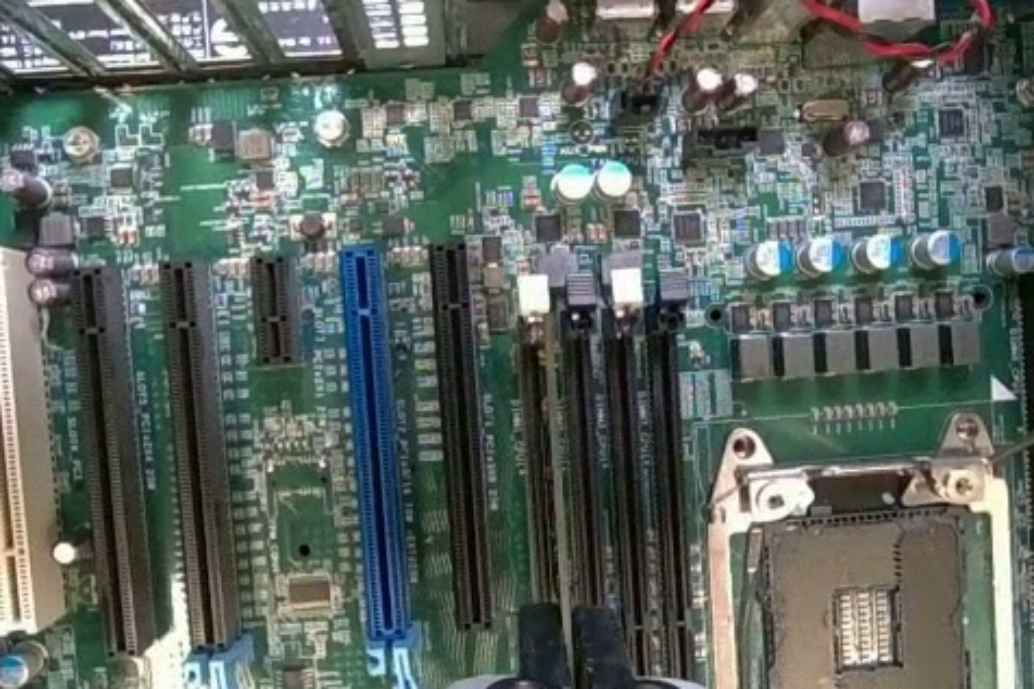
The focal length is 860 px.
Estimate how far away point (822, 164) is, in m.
0.21
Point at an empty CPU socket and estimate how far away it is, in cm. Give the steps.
Location: (872, 603)
Endpoints: (714, 605), (1012, 600)
Size in the image = sqrt((1012 - 714)**2 + (605 - 600)**2) = 298 px
Actual size ~ 7.6 cm
Depth = focal length * actual size / size in the image = 860 * 7.6 / 298 = 21.9 cm
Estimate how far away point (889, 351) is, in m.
0.20
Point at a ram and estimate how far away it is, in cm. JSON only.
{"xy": [559, 466], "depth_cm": 20.6}
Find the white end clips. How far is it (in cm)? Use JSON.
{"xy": [535, 292], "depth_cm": 18.9}
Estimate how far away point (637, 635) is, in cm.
20.7
